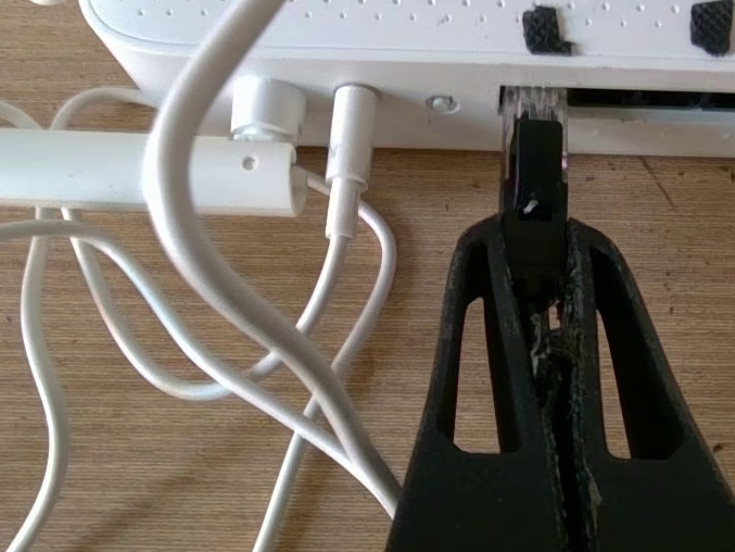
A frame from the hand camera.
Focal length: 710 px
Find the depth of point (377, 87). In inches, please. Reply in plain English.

The camera is separated from point (377, 87) by 5.4 inches.

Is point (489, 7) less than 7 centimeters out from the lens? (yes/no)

No.

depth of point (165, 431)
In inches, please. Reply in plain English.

Relative to the camera, point (165, 431) sits at a depth of 5.9 inches.

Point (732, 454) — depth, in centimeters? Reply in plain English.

The depth of point (732, 454) is 13.1 centimeters.

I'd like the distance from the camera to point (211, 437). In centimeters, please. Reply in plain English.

Along the camera's viewing axis, point (211, 437) is 14.8 centimeters out.

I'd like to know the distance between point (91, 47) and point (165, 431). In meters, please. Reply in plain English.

The distance from point (91, 47) to point (165, 431) is 0.095 meters.

